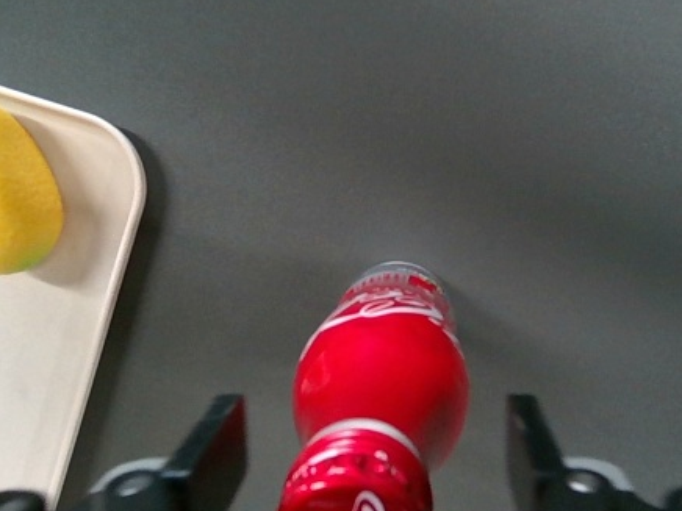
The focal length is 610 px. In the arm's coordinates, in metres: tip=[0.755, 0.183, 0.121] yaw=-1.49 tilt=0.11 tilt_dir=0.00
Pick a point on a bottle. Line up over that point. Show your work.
Bottle: pixel (374, 436)
Going straight down, the gripper lands at: (368, 416)
Gap right in the image ≈ 0.004 m
Gap up in the image ≈ 0.012 m (measured parallel to the ground, though from here the point appears below the landing spot)
Image right, in the arm's axes = (cos(yaw), sin(yaw)) = (cos(-1.49), sin(-1.49)) = (0.081, -0.997)
Image up, in the arm's axes = (-sin(yaw), cos(yaw)) = (0.997, 0.081)
Move = gap right * image right + gap up * image up = 0.004 * (0.081, -0.997) + 0.012 * (0.997, 0.081) = (0.012, -0.003) m
Goal = tip + move = (0.755, 0.183) + (0.012, -0.003) = (0.767, 0.180) m
Distance to move = sqrt(0.012^2 + (-0.003)^2) = 0.012 m
Lined up already (within 0.02 m)? 0.012 < 0.02, so yes
